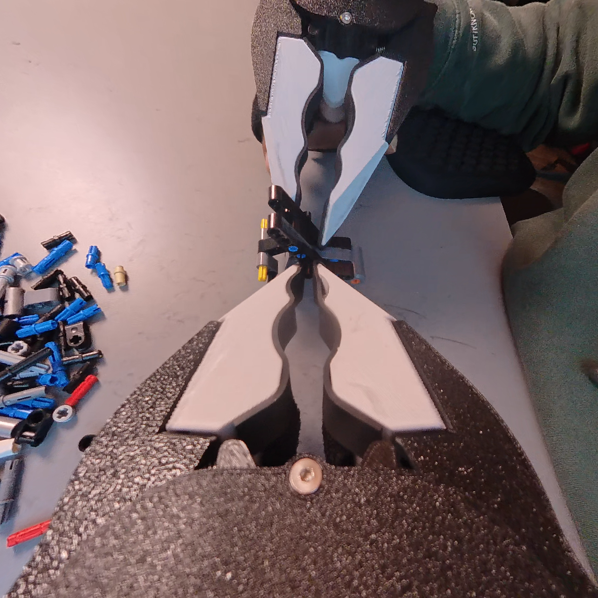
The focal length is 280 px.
Looking through the camera, the point at (295, 207) is about 13.9 cm away.
Looking through the camera, the point at (581, 466) is about 16.3 cm away.
Looking through the camera, the point at (32, 346) is about 15.2 cm away.
Looking through the camera, the point at (398, 168) is about 26.9 cm away.
Looking through the camera, the point at (201, 98) is about 26.4 cm away.
Looking through the camera, the point at (47, 246) is about 17.5 cm away.
